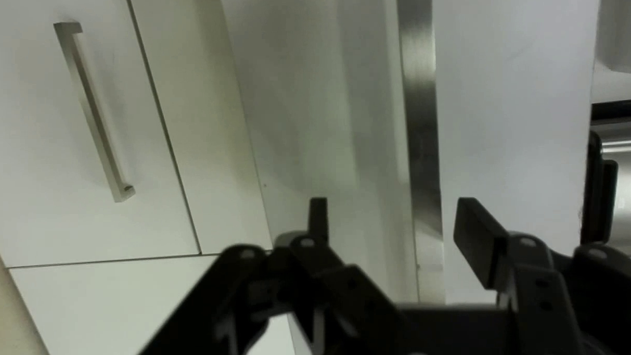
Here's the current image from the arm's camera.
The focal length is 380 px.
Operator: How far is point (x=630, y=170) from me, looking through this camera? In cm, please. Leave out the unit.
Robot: 87.1
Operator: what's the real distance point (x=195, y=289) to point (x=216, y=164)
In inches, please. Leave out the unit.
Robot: 17.4
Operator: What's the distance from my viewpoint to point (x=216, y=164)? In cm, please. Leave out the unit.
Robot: 52.7
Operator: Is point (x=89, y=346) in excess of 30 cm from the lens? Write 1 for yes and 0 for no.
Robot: 1
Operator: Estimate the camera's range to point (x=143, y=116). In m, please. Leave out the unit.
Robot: 0.521
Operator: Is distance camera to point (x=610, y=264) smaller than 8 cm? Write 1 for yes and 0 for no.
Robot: 0
